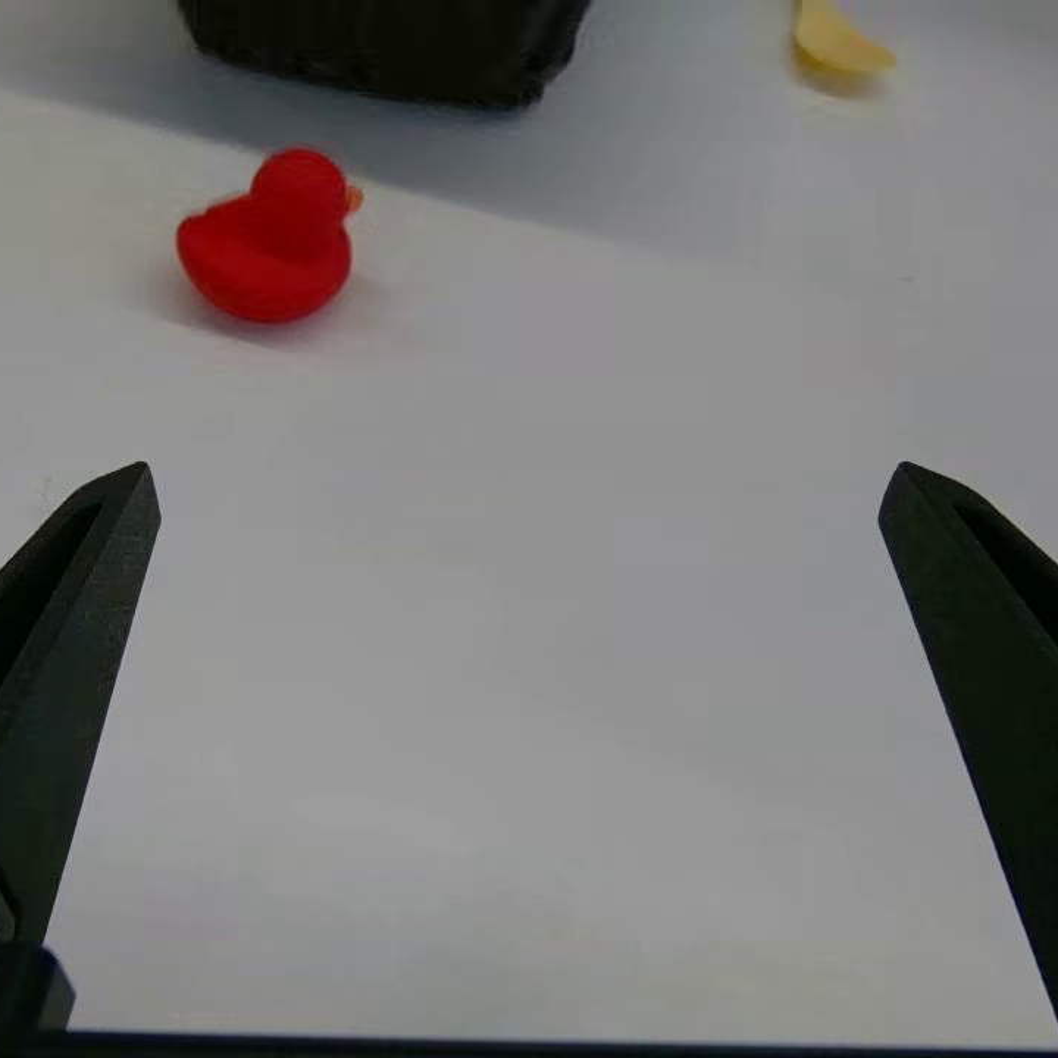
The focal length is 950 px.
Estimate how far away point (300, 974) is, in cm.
18.3
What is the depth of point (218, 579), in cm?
22.8
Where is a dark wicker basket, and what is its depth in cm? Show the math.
Pixel: (475, 53)
Endpoints: (209, 54), (572, 54)
Size in pixels = 572 - 209 = 363 px
Actual size: about 13.3 cm
Distance = focal length * actual size / size in pixels = 950 * 13.3 / 363 = 34.8 cm
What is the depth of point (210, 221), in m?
0.263
